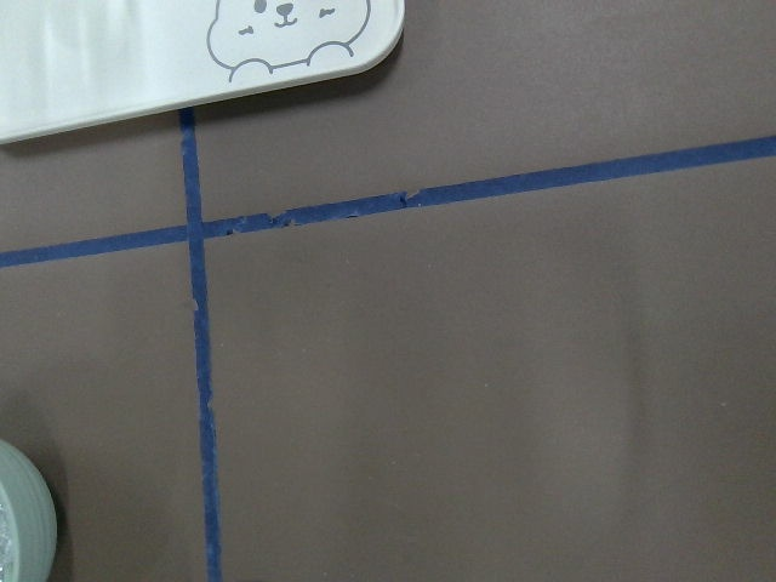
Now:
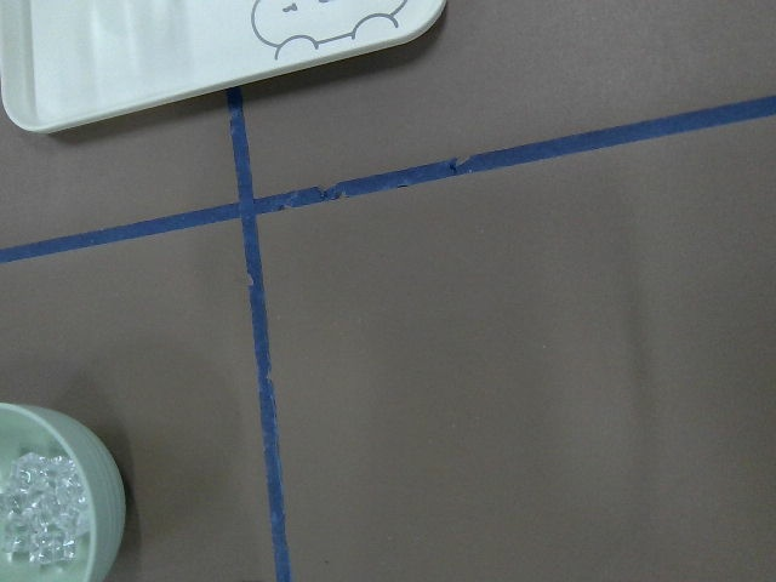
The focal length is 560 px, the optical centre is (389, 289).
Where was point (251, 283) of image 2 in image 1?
[196, 308]
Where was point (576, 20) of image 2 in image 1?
[529, 58]
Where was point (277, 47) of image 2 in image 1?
[231, 70]
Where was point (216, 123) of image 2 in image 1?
[167, 143]
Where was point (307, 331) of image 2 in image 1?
[250, 360]
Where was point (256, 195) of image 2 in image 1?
[204, 219]
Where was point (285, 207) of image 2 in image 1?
[233, 232]
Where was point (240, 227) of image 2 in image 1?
[187, 250]
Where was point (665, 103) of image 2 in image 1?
[613, 147]
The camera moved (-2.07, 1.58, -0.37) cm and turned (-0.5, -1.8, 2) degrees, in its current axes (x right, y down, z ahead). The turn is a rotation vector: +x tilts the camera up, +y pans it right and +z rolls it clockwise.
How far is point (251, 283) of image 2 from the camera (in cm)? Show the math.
Same point in image 1: (196, 308)
Lens distortion: small
Without the rotation = (196, 308) rotated by (0.5, 1.8, -2) degrees = (216, 309)
Shift in x = 216 − 251 = -35 px
Pixels from centre = 216 − 389 = -173 px
Depth = (focal length × move right − pixels from centre × move ahead) / shift = (560 × (-2.07) − (-173) × (-0.37)) / (-35) = (-1159.2 − 64.01) / (-35) = -1223.21 / (-35) = 34.9 cm
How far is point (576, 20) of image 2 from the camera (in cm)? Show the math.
Same point in image 1: (529, 58)
Lens distortion: small
Without the rotation = (529, 58) rotated by (0.5, 1.8, -2) degrees = (540, 45)
Shift in x = 540 − 576 = -36 px
Pixels from centre = 540 − 389 = 151 px
Depth = (focal length × move right − pixels from centre × move ahead) / shift = (560 × (-2.07) − 151 × (-0.37)) / (-36) = (-1159.2 − (-55.87)) / (-36) = -1103.33 / (-36) = 30.6 cm
